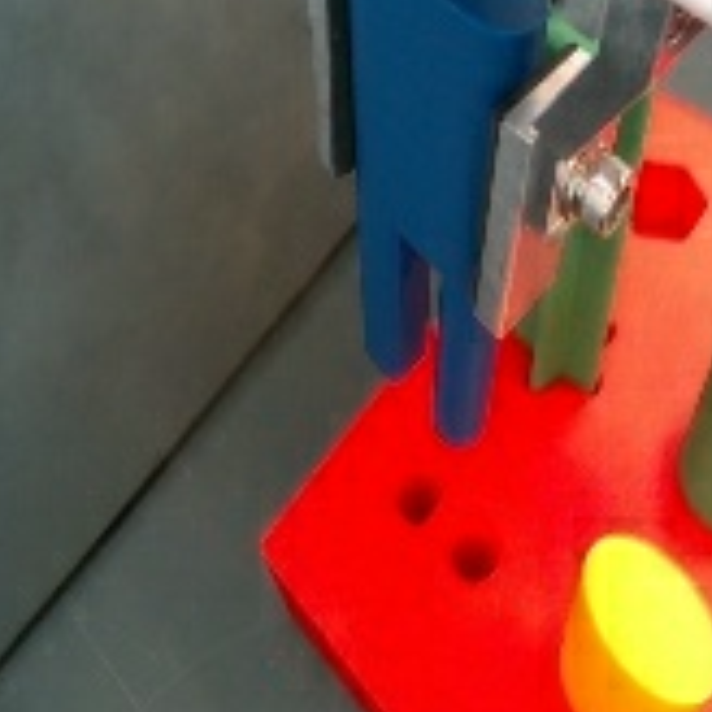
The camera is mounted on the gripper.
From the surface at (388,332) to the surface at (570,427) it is 8.7 cm.
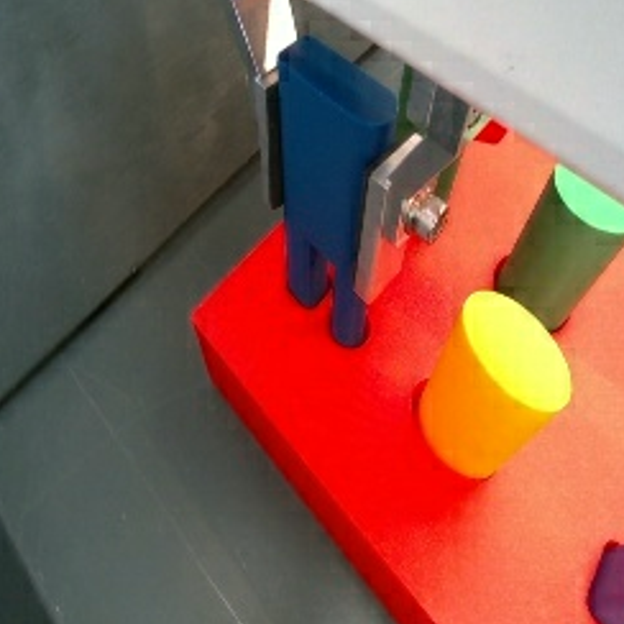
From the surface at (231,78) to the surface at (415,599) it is 25.8 cm.
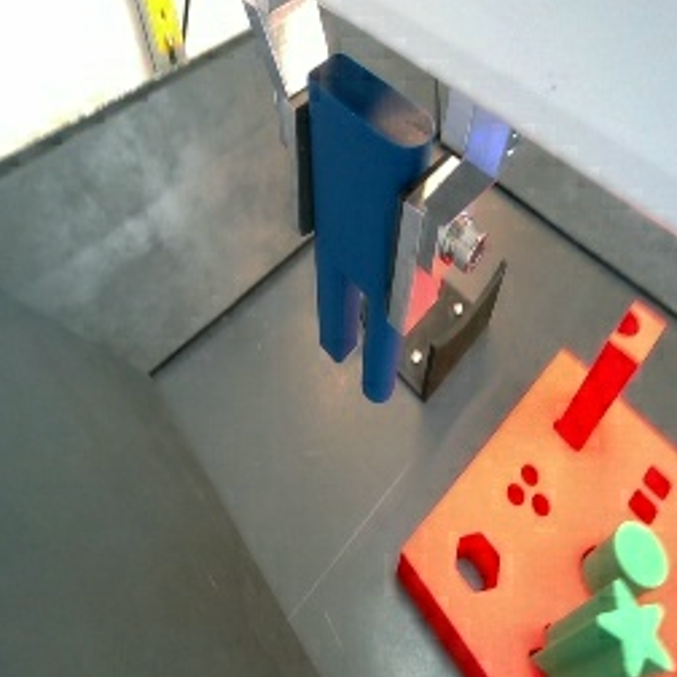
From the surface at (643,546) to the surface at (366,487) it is 21.8 cm.
